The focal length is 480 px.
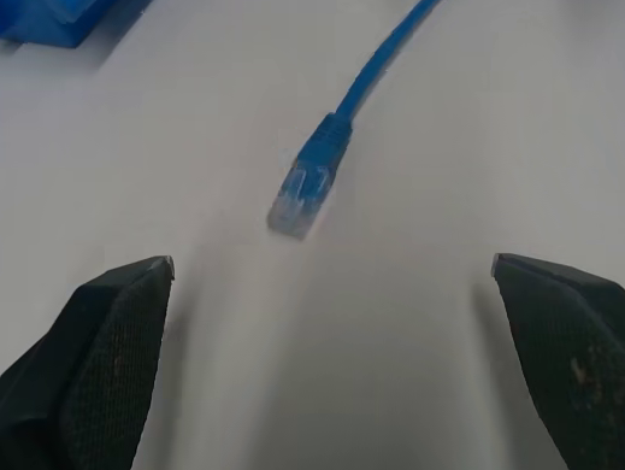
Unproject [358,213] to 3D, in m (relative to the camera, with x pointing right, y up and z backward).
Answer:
(0.013, 0.006, -0.137)

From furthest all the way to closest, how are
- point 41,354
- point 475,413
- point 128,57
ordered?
point 128,57 → point 475,413 → point 41,354

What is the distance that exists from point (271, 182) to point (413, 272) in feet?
0.168

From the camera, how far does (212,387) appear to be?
11.6 cm

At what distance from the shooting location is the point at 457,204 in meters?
0.134

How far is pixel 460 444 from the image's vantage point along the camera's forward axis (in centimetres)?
10.4

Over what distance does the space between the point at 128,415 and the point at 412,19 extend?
0.161 meters

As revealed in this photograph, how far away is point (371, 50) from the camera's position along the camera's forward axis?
170mm

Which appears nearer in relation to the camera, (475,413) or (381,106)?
(475,413)

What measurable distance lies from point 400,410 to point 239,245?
0.203 feet

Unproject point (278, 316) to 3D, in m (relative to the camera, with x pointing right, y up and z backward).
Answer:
(-0.009, -0.021, -0.124)

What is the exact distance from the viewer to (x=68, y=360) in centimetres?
6.1

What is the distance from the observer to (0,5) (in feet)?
0.599

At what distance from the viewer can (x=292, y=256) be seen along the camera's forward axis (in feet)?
0.436

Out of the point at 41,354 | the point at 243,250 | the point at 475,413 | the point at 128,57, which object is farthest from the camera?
the point at 128,57

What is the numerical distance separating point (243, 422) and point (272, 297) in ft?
0.106

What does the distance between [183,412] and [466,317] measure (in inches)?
2.86

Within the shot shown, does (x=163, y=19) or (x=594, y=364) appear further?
(x=163, y=19)

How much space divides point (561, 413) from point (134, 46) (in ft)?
0.640

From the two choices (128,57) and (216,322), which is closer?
(216,322)

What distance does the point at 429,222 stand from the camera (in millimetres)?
133

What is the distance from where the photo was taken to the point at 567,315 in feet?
0.248

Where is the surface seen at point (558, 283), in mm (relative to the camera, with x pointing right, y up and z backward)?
(40, -8, -79)
